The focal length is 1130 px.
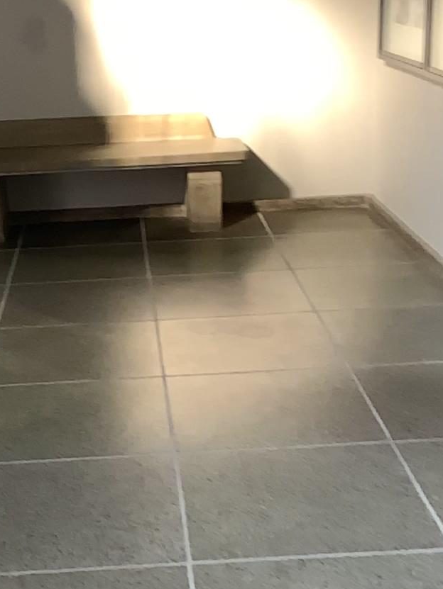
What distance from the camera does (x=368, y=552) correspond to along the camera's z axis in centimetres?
295

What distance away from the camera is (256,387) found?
13.3 ft

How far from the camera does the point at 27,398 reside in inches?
158

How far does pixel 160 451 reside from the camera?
357 centimetres

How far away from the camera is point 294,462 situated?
3.48 metres

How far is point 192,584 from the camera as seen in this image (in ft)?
9.20

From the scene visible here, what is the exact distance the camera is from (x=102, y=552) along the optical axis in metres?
2.96

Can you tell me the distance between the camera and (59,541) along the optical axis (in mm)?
3011

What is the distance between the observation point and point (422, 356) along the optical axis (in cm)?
433
